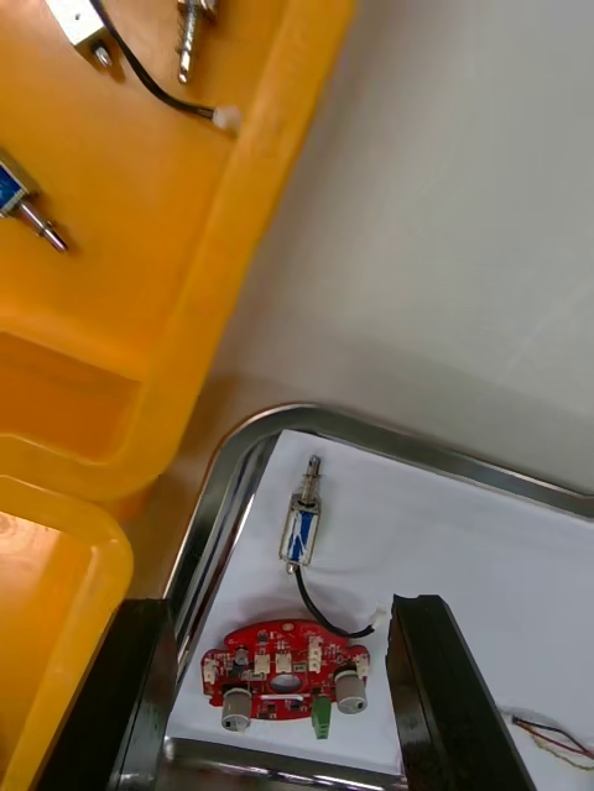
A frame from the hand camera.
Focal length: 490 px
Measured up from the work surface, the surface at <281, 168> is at 2.7 in.
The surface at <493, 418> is 0.0 in above the work surface.
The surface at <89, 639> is 2.6 in above the work surface.
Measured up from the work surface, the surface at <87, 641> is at 2.6 in.
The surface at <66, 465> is 2.6 in above the work surface.
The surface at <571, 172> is 0.0 in above the work surface.
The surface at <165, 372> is 2.6 in above the work surface.
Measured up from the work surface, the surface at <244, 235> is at 2.7 in.
